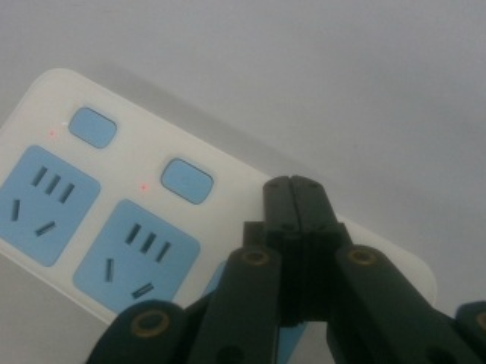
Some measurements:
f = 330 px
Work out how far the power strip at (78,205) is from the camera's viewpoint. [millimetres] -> Its depth is about 117 mm.
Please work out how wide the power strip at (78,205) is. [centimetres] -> 6.9 cm or so.
